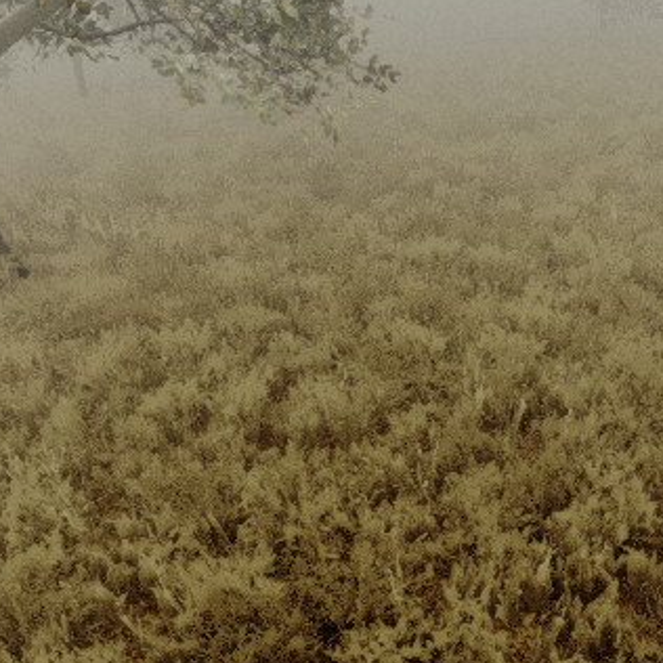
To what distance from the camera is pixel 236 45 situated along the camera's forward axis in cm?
947

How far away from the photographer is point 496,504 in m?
3.83

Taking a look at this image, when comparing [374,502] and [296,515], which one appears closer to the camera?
[296,515]

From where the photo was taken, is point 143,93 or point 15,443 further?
point 143,93

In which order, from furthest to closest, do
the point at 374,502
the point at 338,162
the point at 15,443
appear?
the point at 338,162 > the point at 15,443 > the point at 374,502

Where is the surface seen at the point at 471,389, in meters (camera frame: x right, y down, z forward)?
(1.21, 0.51, 5.67)

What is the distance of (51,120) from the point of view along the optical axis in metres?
21.0

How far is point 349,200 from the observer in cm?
1042

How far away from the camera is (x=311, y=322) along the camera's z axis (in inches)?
282

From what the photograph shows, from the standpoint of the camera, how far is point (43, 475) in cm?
546

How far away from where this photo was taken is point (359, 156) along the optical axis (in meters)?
13.5

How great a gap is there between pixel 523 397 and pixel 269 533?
238cm

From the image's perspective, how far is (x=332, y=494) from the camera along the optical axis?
4226 mm

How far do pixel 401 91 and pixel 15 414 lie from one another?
56.1 ft

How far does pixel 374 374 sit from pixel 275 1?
5334mm

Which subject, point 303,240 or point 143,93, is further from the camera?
point 143,93

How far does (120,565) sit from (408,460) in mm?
2116

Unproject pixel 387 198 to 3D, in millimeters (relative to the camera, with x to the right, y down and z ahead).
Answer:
(883, -1912, 10462)

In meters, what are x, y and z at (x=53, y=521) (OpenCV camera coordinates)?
(-1.85, 1.30, 4.59)

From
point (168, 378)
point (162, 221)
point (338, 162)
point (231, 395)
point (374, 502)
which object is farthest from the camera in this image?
point (338, 162)

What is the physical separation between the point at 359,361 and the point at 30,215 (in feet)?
23.5

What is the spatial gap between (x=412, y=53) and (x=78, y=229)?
23.4 meters
